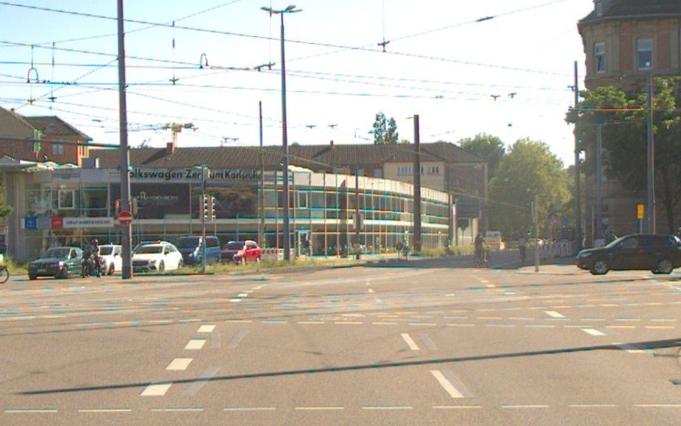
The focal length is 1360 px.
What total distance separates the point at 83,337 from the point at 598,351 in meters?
8.13

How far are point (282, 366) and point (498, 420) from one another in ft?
18.8

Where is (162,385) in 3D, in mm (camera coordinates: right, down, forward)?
(-2028, 1863, 15395)

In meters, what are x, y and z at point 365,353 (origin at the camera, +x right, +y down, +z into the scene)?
(0.36, 1.93, 19.75)

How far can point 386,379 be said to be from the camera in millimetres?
16018

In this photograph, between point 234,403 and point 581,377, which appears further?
point 581,377

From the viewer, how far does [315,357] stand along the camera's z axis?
18838 mm

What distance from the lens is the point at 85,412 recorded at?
41.9ft

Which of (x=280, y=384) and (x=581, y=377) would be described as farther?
(x=581, y=377)

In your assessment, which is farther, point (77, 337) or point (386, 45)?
point (386, 45)

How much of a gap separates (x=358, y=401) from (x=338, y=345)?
6.96 m

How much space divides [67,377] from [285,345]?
16.9 feet

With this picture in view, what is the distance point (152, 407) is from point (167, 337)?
8.75 m

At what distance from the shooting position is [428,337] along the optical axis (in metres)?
22.6

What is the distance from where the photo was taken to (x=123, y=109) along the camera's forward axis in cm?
5720

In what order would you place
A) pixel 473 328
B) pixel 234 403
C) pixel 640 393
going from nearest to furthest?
pixel 234 403
pixel 640 393
pixel 473 328

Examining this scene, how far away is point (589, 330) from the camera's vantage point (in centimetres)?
2395

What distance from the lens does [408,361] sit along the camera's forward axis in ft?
60.3

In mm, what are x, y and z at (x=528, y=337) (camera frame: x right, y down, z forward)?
(3089, 1952, 22349)

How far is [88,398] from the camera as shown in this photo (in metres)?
14.0

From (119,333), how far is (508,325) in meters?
7.32

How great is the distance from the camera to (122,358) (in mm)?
18674

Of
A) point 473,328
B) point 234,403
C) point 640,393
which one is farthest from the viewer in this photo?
point 473,328
